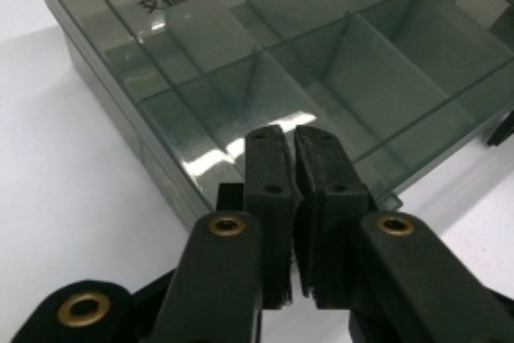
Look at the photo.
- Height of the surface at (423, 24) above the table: 2.8 cm
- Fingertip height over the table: 4.9 cm
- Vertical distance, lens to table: 14.5 cm
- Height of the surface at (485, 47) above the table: 3.8 cm
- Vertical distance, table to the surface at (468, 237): 0.0 cm
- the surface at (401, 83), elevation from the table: 3.4 cm
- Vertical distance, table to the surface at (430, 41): 2.3 cm
